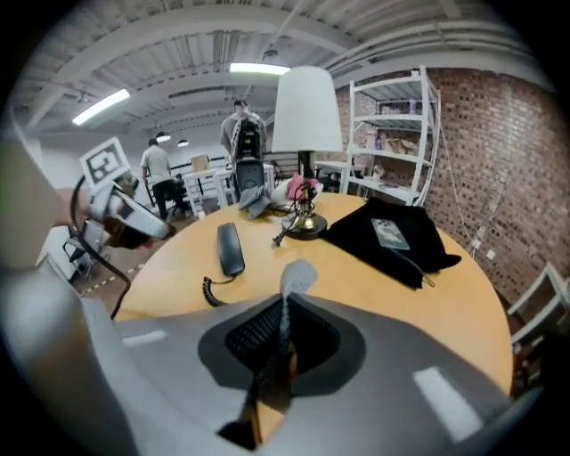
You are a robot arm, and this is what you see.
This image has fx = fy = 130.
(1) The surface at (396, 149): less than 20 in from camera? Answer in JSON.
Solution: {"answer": false}
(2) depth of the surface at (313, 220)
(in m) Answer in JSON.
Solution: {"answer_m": 0.358}
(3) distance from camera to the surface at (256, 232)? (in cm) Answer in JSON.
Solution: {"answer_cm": 38.2}
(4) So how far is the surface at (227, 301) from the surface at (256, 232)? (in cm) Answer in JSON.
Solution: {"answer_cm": 21.5}
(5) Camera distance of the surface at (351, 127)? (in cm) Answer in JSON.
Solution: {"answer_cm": 145.7}
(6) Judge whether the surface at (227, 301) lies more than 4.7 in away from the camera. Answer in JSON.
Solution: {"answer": true}
